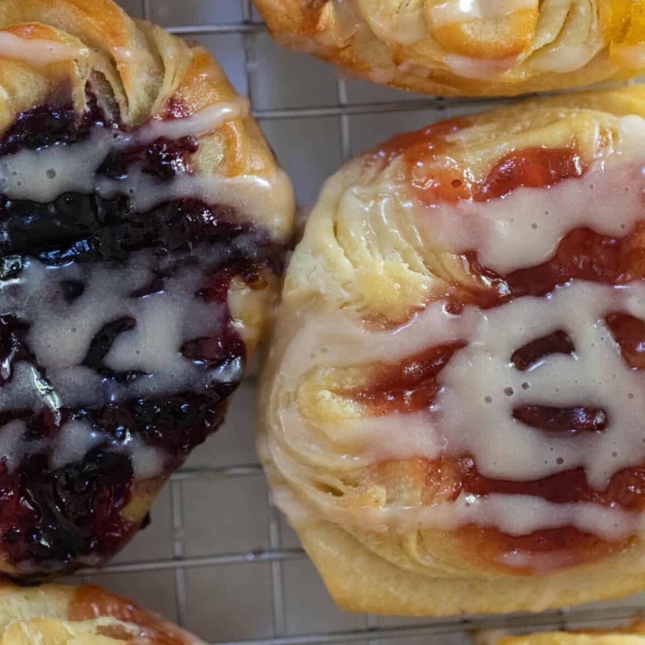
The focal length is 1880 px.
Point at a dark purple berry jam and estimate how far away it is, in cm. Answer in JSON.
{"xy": [94, 397], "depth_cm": 30.2}
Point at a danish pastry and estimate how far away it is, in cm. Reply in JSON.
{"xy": [19, 275], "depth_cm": 30.2}
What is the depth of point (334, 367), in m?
0.301
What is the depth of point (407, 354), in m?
0.300
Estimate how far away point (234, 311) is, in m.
0.303
